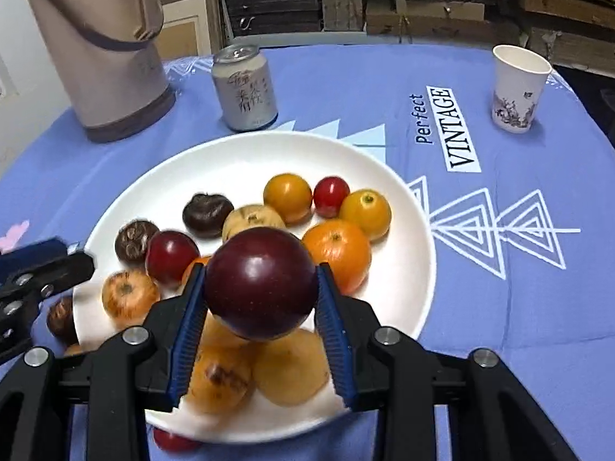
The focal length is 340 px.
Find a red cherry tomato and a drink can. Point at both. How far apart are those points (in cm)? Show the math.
Red cherry tomato: at (333, 188), depth: about 24.5 cm
Drink can: at (242, 75), depth: about 34.1 cm
Offset across the image: about 14.0 cm
Depth offset = 34.1 - 24.5 = 9.6 cm
Total distance = sqrt(offset across the image^2 + depth offset^2) = sqrt(14.0^2 + 9.6^2) = 17.0 cm
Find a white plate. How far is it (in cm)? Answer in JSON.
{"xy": [236, 166], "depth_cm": 31.3}
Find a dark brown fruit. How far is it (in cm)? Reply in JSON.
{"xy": [132, 240], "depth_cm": 24.5}
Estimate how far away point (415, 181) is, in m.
0.279
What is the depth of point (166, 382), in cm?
6.4
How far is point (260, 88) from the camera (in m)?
0.357
